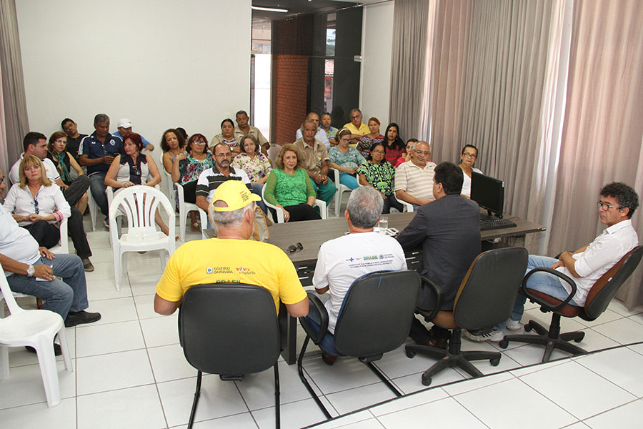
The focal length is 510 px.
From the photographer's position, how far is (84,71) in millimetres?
6762

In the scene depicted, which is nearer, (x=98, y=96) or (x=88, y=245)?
(x=88, y=245)

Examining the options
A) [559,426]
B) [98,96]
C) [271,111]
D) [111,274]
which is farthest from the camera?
[271,111]

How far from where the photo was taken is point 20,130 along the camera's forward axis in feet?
18.4

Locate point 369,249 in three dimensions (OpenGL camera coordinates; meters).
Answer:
(0.25, -0.19, -2.65)

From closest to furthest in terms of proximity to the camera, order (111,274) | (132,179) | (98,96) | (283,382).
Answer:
1. (283,382)
2. (111,274)
3. (132,179)
4. (98,96)

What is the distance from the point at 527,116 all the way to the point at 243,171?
3068 millimetres

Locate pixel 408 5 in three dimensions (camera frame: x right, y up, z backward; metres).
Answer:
(1.26, 3.04, -7.36)

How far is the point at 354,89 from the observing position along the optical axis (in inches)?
344

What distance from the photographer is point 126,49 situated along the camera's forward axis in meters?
6.93

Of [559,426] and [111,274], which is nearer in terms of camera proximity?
[559,426]

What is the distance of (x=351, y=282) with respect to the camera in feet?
8.66

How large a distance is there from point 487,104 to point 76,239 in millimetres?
4604

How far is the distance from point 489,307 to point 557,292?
681 millimetres

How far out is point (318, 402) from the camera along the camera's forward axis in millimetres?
2818

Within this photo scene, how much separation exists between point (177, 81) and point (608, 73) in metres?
5.45

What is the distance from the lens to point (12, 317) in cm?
284

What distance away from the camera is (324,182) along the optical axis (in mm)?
6227

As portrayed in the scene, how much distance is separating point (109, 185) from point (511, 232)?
13.3ft

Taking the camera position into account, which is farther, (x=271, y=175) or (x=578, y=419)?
(x=271, y=175)

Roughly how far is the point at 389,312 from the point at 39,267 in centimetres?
219

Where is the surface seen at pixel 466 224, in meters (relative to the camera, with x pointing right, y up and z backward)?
(0.89, -0.06, -3.09)

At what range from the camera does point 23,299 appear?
3.98 meters
